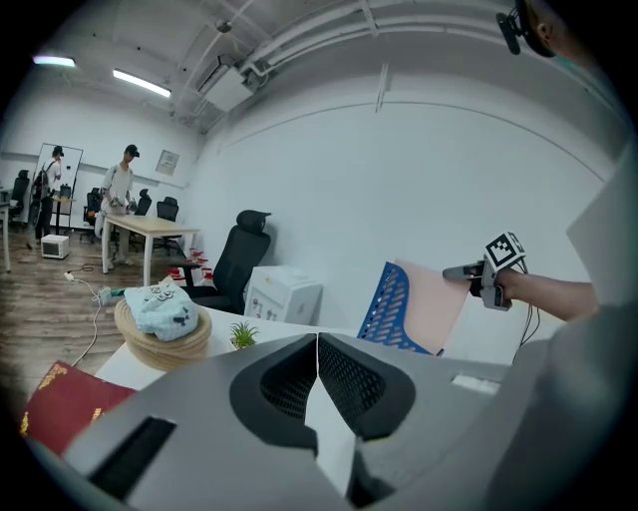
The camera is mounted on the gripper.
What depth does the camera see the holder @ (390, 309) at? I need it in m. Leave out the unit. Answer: 0.429
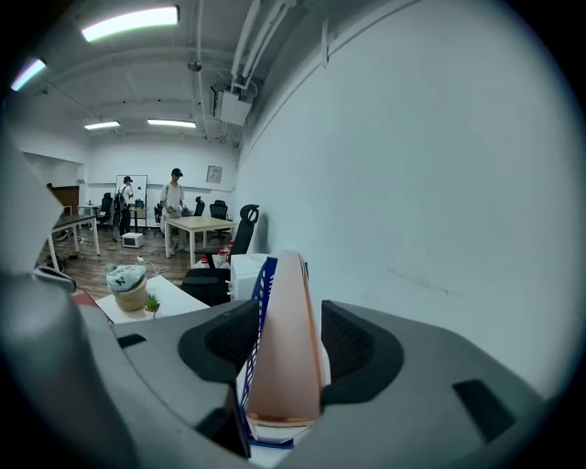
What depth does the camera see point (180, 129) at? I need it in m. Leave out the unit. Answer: 2.774
